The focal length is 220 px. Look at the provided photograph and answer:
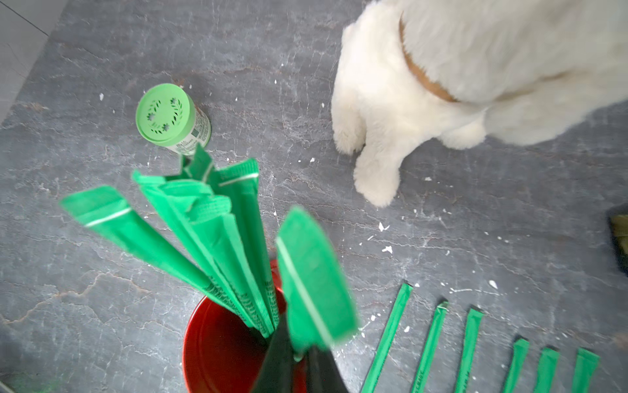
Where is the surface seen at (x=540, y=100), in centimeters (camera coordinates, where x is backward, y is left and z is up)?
(-9.6, -10.4, 3.9)

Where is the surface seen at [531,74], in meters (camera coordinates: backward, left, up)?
(-0.091, -0.094, 0.047)

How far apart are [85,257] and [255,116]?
0.288 m

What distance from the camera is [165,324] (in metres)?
0.270

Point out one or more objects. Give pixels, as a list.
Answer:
- held straw [312,289]

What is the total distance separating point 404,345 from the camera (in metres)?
0.236

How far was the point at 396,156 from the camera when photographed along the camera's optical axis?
0.195m

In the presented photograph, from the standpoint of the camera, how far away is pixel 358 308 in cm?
24.7

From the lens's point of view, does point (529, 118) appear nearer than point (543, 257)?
Yes

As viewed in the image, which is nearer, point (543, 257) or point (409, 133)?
point (409, 133)

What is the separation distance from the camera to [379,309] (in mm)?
243

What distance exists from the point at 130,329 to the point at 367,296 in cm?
29.3

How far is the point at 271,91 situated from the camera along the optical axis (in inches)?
11.50

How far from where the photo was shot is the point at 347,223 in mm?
259

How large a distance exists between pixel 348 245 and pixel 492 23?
20.5cm

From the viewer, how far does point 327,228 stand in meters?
0.261

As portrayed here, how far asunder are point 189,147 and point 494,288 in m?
0.375

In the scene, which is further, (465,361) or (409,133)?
(465,361)
